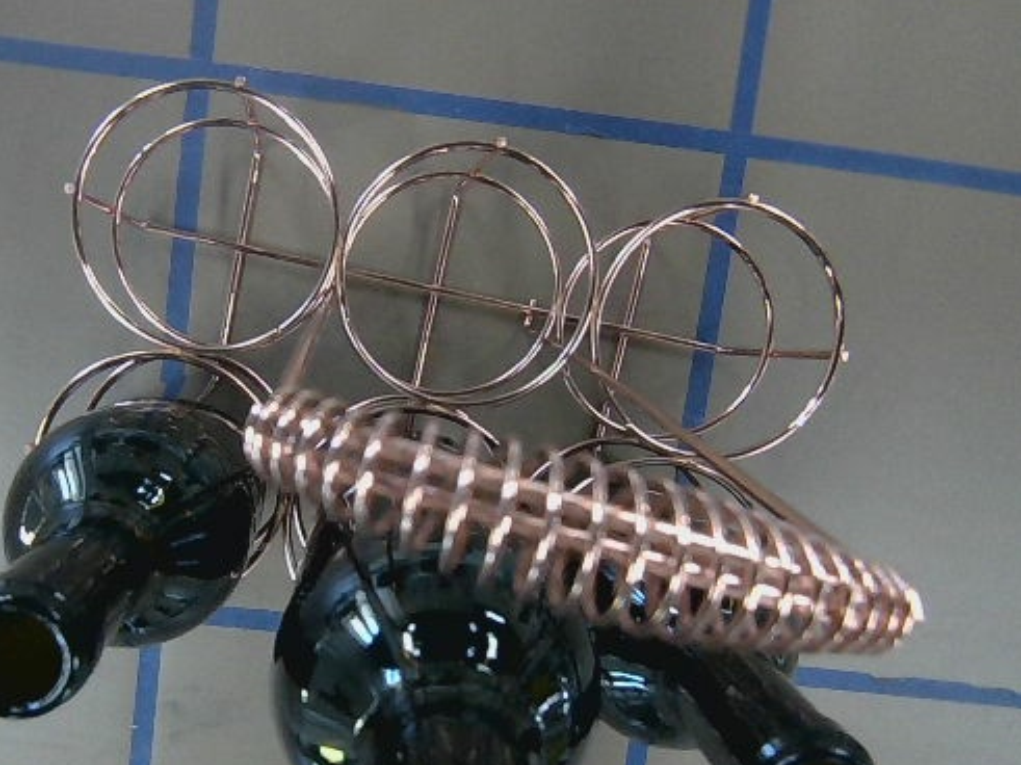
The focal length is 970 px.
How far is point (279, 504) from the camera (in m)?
0.363
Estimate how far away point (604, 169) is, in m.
0.425
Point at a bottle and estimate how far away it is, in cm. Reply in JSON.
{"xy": [129, 508], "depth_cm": 24.9}
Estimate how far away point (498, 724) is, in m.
0.170
